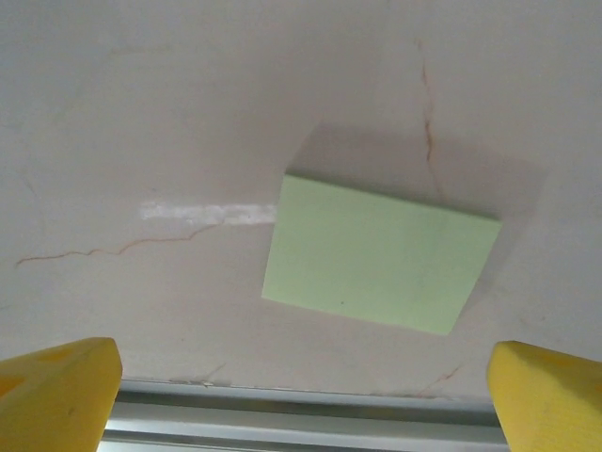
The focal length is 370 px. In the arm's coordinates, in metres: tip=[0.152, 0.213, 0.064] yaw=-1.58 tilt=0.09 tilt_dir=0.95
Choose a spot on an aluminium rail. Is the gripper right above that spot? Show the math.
Aluminium rail: at (301, 426)
Going straight down, the gripper lands at: (314, 259)
Gap right in the picture ≈ -0.004 m
Gap up in the picture ≈ -0.093 m
Picture right, in the arm's axes = (cos(yaw), sin(yaw)) = (cos(-1.58), sin(-1.58)) = (-0.009, -1.000)
Picture up, in the arm's axes = (-sin(yaw), cos(yaw)) = (1.000, -0.009)
Move = gap right · picture right + gap up · picture up = -0.004 · (-0.009, -1.000) + (-0.093) · (1.000, -0.009) = (-0.093, 0.005) m
New position = tip + move = (0.152, 0.213) + (-0.093, 0.005) = (0.059, 0.218) m
Length of the move = √((-0.093)² + 0.005²) = 0.093 m
Lined up (within 0.02 m)? 0.093 ≥ 0.02, so no
